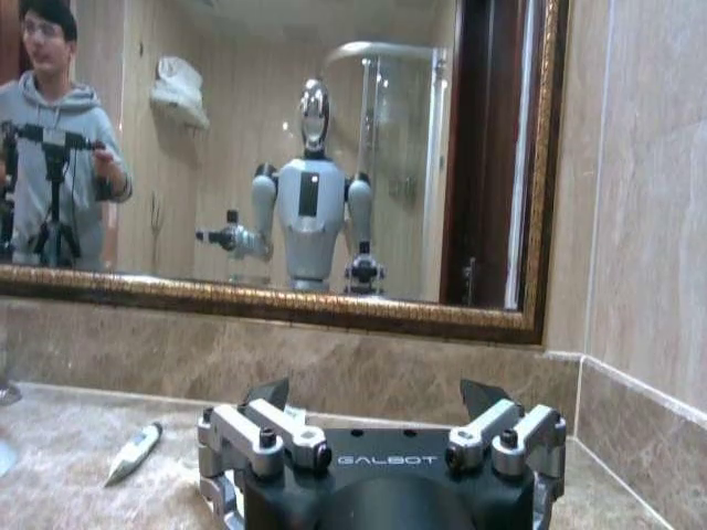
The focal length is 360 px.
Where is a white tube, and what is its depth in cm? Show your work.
Pixel: (136, 452)
Edge pixels: (106, 481), (161, 426)
Apparent span = √((161 − 106)² + (481 − 426)²) = 78 px
Physical span ≈ 10.6 cm
Depth = focal length × physical span / apparent span = 360 × 10.6 / 78 = 48.9 cm
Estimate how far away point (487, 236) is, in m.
1.70
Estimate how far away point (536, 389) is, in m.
0.69
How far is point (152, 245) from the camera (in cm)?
246.3
